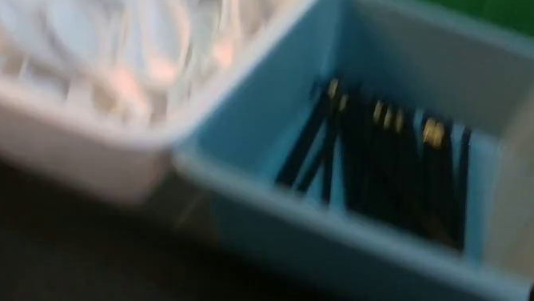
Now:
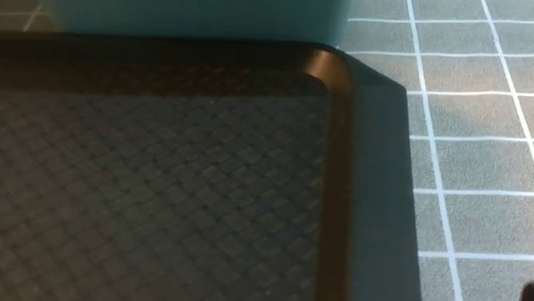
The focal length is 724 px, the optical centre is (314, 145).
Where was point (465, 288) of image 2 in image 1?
out of view
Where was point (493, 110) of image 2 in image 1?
out of view
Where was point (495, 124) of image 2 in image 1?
out of view
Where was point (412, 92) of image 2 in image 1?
out of view
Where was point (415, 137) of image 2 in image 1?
out of view
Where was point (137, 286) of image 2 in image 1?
out of view
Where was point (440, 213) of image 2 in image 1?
out of view
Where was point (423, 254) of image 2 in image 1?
out of view
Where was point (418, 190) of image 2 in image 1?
out of view
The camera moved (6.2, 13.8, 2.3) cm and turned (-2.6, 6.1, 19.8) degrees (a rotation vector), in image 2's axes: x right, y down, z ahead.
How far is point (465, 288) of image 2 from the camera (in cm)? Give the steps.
Match in image 1: out of view, so can't triangulate
Depth ≈ 29.2 cm
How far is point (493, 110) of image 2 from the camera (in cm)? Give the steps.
Match in image 1: out of view, so can't triangulate
Depth ≈ 38.7 cm
